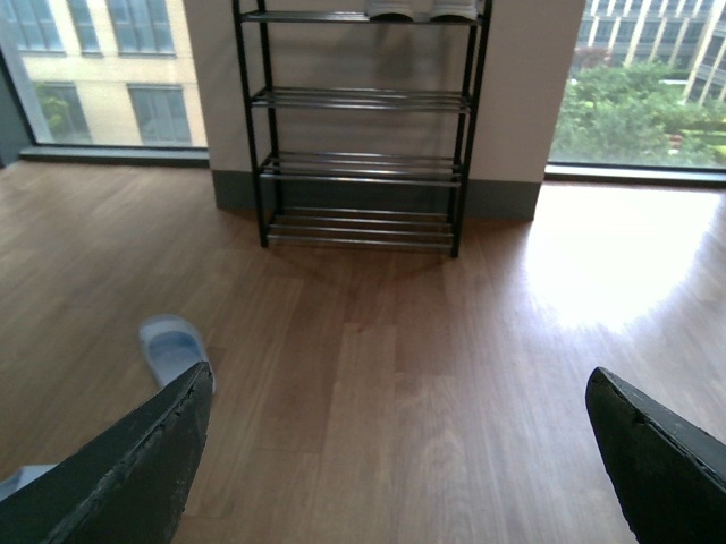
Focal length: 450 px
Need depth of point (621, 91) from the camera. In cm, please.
145.8
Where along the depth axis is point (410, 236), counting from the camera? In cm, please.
121.1
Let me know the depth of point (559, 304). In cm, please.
95.9
